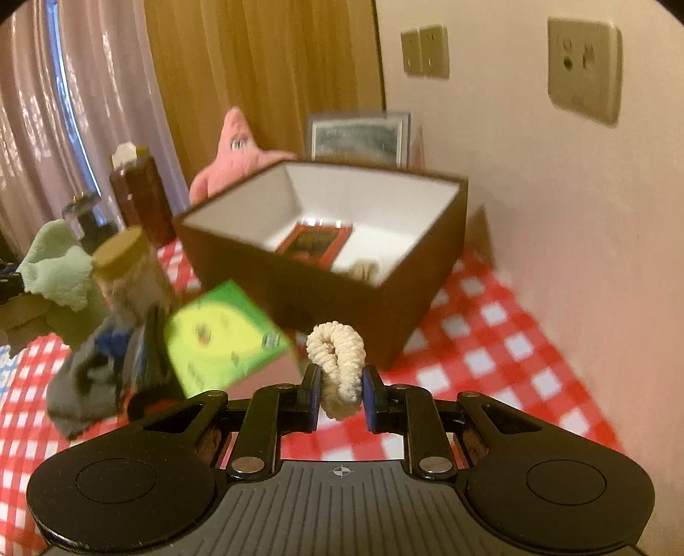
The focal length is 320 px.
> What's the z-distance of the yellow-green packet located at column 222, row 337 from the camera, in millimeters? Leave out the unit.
265
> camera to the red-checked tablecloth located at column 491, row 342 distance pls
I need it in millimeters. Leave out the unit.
325
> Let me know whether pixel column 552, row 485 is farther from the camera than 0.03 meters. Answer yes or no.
Yes
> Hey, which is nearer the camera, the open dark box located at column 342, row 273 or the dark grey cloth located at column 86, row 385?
open dark box
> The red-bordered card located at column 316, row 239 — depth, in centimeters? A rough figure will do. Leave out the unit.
52
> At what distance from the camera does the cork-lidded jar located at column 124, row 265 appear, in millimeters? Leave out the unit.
333
